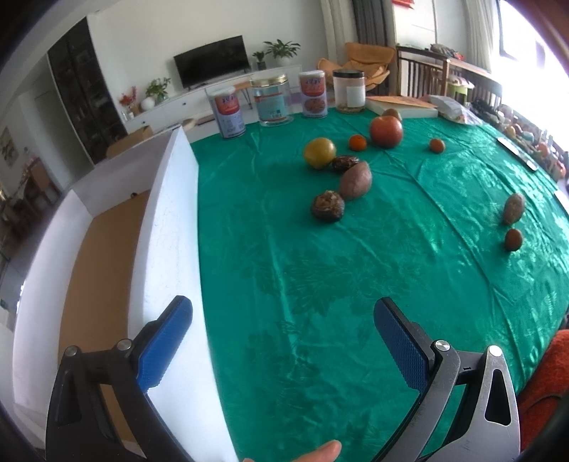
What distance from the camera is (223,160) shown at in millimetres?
418

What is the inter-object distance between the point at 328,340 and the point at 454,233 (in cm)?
21.2

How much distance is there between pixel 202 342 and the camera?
7.06 inches

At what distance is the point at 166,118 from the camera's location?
7.277 ft

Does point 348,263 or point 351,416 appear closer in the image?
point 351,416

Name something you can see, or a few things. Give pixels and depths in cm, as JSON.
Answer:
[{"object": "yellow fruit", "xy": [319, 152], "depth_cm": 31.3}, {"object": "green tablecloth", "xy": [320, 266], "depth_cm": 23.1}, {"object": "dark round fruit", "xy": [327, 206], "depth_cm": 25.7}, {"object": "white box", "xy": [171, 220], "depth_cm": 20.8}, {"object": "sweet potato", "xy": [356, 179], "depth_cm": 26.4}]

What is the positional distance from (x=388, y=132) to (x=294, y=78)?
2643 millimetres

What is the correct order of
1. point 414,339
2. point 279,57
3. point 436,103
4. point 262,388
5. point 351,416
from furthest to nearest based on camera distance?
point 279,57, point 436,103, point 262,388, point 351,416, point 414,339

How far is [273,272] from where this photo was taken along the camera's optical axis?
0.774 ft

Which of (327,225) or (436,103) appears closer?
(327,225)

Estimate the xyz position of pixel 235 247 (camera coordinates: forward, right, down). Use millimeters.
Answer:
(266, -57, 15)

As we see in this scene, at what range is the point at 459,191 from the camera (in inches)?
10.56

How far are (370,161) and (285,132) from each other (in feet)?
0.710

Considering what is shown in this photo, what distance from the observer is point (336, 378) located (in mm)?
155

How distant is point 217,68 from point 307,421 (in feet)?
10.060

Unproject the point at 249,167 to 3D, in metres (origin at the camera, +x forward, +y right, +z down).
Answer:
(0.381, -0.057, -0.123)

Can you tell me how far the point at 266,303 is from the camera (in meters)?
0.214

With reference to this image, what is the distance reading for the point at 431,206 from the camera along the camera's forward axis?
25.8cm
